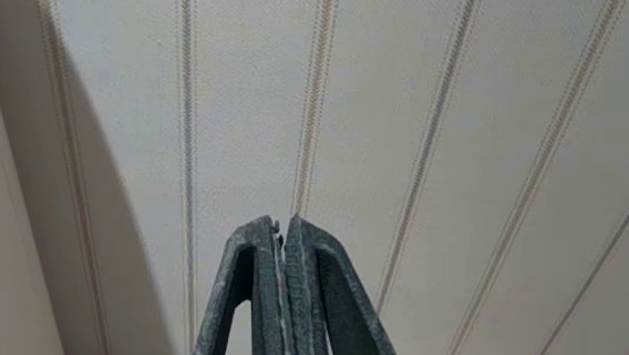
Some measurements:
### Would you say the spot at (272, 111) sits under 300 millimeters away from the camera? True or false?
False

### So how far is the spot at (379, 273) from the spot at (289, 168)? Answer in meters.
Roughly 0.202 meters

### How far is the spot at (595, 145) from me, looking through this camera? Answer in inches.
Roughly 28.5 inches

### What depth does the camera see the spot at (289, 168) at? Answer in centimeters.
Roughly 76.4 centimeters

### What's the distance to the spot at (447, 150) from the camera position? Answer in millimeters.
Roughly 738 millimeters

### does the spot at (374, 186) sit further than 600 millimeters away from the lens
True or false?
True

